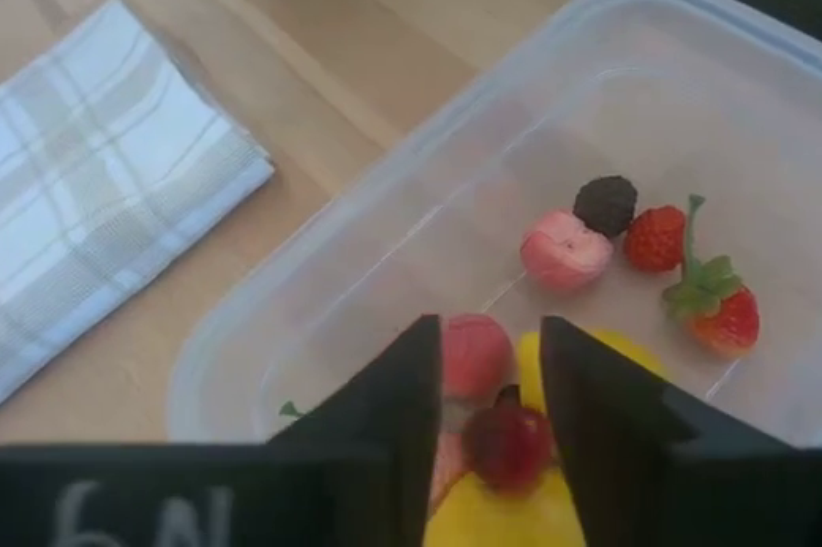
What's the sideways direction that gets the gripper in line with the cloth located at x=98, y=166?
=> left
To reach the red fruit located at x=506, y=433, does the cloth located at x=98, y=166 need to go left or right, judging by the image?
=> right
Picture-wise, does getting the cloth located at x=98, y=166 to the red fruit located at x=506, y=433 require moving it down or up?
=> down
